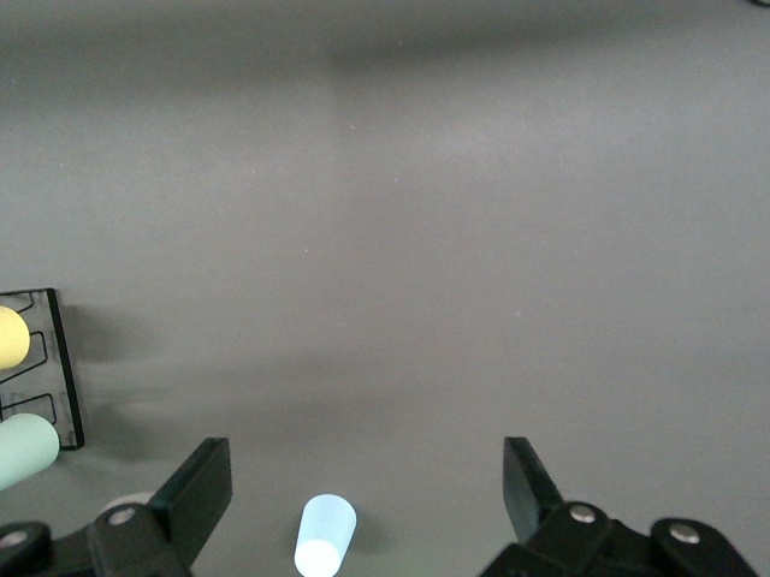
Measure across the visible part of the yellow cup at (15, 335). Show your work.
Physical size ≈ 6.5 cm
Edges: (15, 311), (15, 366)
Apparent size = 366 − 311 = 55 px
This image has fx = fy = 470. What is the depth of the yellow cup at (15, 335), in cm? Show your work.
Depth = focal length × physical size / apparent size = 470 × 6.5 / 55 = 55.5 cm
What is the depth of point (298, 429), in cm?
63.2
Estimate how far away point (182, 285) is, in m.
0.603
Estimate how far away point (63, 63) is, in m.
0.561
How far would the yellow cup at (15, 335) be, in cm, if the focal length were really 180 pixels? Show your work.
Depth = focal length × physical size / apparent size = 180 × 6.5 / 55 = 21.3 cm
